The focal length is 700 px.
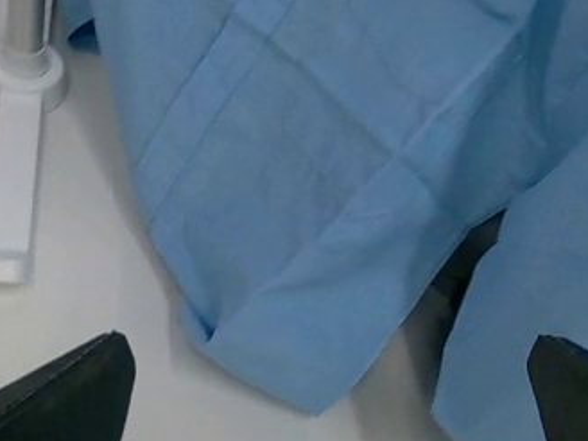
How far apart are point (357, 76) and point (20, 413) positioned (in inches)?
13.19

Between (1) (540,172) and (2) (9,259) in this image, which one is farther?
(2) (9,259)

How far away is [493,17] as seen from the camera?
35.4 centimetres

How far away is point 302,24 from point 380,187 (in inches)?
4.70

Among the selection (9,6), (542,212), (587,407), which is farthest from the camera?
(9,6)

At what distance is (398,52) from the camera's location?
0.390 meters

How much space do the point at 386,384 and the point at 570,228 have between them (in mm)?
220

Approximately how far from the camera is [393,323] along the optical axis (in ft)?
1.385

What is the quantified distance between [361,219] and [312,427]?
0.501 ft

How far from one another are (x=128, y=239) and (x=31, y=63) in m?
0.146

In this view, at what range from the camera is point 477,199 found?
1.254ft

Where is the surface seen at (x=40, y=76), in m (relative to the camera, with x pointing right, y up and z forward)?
(-0.184, 0.105, 0.529)

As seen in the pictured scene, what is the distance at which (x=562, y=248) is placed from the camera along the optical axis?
1.014 ft

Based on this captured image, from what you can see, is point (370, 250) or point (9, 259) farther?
point (9, 259)

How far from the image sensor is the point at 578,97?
1.033 feet

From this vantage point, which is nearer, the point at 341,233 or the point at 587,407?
the point at 587,407

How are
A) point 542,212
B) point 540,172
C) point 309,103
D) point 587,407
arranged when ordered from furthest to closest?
1. point 309,103
2. point 540,172
3. point 542,212
4. point 587,407

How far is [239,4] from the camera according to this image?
1.465 ft

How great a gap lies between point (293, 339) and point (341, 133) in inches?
4.87

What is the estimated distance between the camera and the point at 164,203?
19.05 inches

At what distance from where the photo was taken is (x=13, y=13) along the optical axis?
49.0 centimetres

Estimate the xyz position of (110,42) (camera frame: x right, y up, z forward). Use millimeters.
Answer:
(-127, 123, 503)

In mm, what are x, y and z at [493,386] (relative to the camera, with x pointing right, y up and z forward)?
(102, -84, 345)
